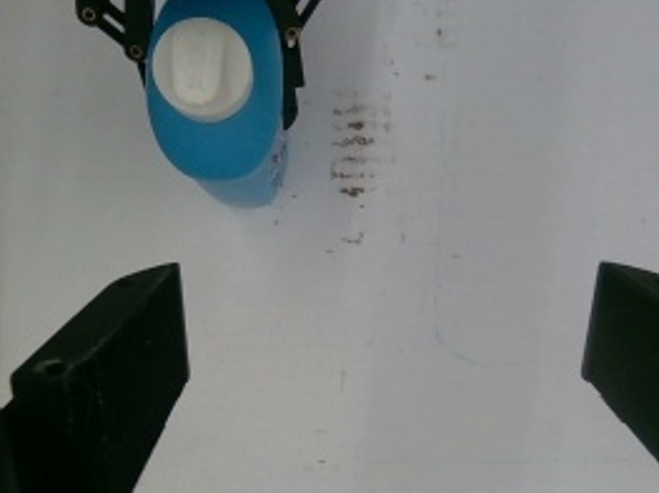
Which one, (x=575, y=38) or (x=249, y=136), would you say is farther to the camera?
(x=575, y=38)

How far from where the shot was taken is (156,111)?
0.669 feet

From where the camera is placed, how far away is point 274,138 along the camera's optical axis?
0.225 m

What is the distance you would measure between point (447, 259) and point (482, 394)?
101 mm

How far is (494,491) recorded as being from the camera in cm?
38.6

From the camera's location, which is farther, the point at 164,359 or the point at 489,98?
the point at 489,98

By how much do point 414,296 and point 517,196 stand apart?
0.102m

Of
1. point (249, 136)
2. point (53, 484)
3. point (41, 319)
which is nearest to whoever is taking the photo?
point (53, 484)

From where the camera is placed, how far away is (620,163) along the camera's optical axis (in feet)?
1.280

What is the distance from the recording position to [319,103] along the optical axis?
14.79 inches

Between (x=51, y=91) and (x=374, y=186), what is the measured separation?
0.737 feet

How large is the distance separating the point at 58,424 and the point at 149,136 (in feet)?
1.084

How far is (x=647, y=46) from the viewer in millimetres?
391

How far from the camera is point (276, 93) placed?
217 millimetres

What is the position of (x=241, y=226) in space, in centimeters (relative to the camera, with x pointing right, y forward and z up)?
(-6.0, 37.4, 1.3)

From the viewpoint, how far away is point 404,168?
1.246 feet

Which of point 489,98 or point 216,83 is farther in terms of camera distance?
point 489,98

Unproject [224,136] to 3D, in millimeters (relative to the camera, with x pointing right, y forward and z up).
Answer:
(-39, 205, 41)

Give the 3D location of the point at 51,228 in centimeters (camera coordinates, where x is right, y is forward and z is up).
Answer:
(-18.6, 36.6, 1.2)

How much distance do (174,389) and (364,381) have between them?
0.298m

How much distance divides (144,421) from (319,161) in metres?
0.307

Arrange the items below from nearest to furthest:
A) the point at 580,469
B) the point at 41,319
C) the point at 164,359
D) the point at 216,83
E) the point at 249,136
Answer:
the point at 164,359 < the point at 216,83 < the point at 249,136 < the point at 41,319 < the point at 580,469

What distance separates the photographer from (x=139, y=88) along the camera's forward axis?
368 millimetres
